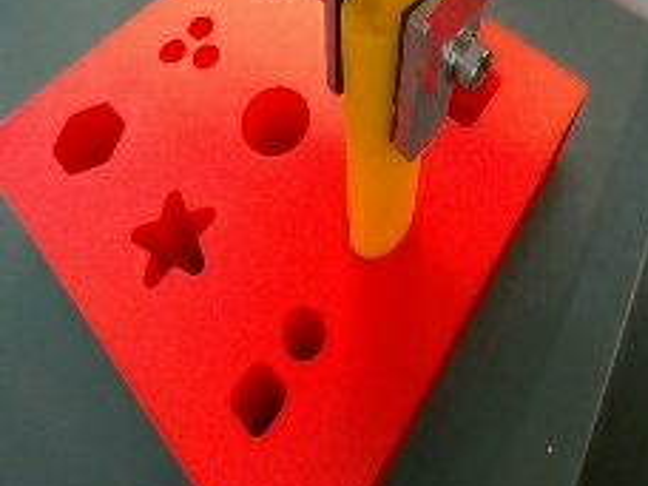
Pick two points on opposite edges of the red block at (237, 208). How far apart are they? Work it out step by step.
Physical span ~ 23.4 cm
Opposite edges: (43, 93), (457, 338)
Span in pixels = sqrt((457 - 43)**2 + (338 - 93)**2) = 481 px
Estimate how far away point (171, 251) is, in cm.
21.8
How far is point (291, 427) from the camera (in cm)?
16.5
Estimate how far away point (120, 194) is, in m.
0.21
